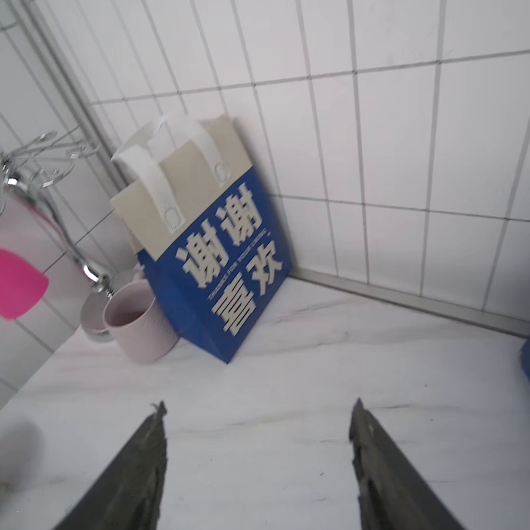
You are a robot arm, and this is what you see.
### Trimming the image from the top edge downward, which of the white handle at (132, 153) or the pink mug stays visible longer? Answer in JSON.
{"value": "the pink mug"}

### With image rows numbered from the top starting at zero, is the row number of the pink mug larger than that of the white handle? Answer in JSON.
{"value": "yes"}

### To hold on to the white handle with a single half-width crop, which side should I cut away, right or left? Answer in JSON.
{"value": "right"}

